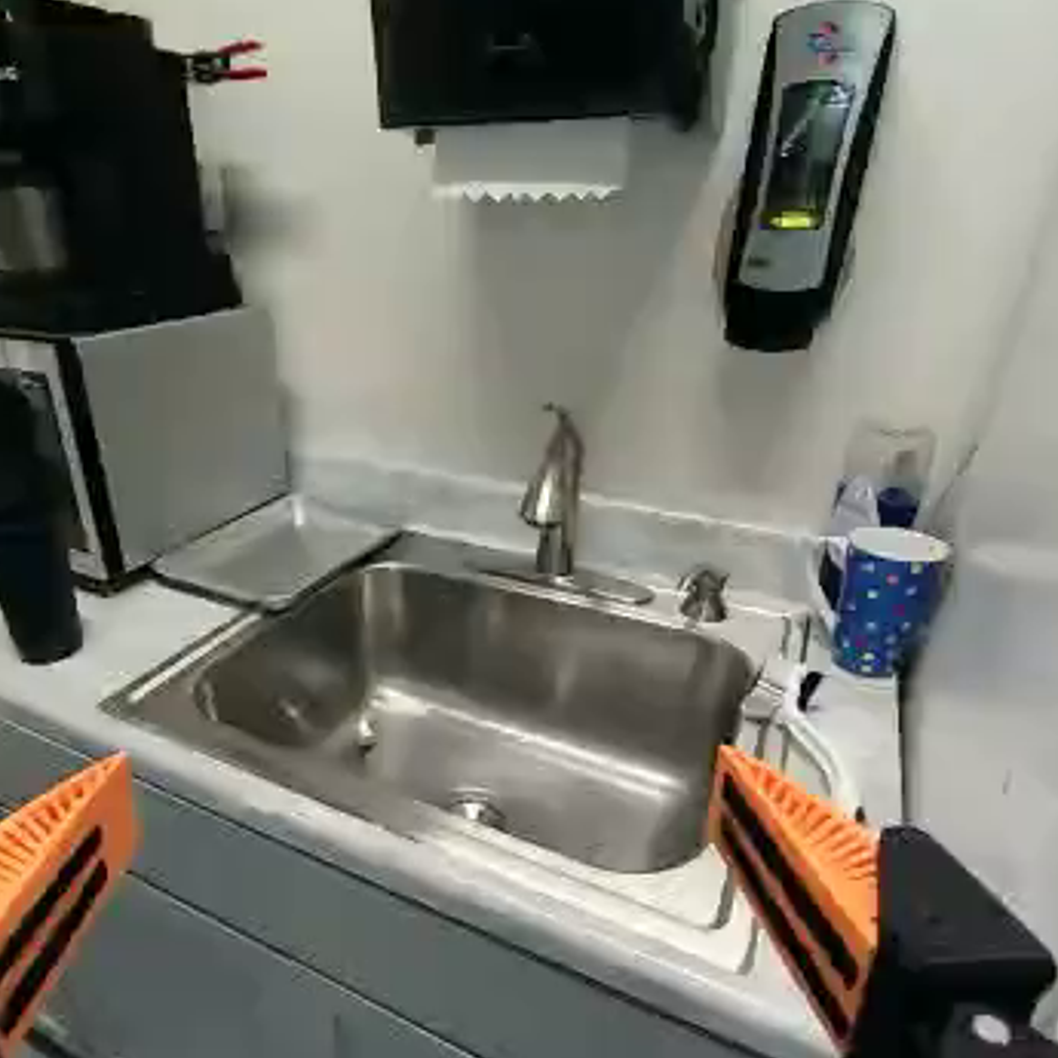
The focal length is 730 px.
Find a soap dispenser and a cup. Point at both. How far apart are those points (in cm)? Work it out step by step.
Soap dispenser: at (811, 173), depth ≈ 66.1 cm
Cup: at (881, 602), depth ≈ 72.4 cm
Gap in the image plane ≈ 40.4 cm
Depth gap = 72.4 - 66.1 = 6.3 cm
Straight-line distance = √(gap in the image plane² + depth gap²) = √(40.4² + 6.3²) = 40.9 cm
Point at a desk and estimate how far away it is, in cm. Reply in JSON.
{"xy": [148, 642], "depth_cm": 83.9}
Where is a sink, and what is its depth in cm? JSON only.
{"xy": [483, 713], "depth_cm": 99.5}
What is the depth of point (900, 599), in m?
0.715
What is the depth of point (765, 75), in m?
0.658
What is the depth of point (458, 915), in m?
0.553
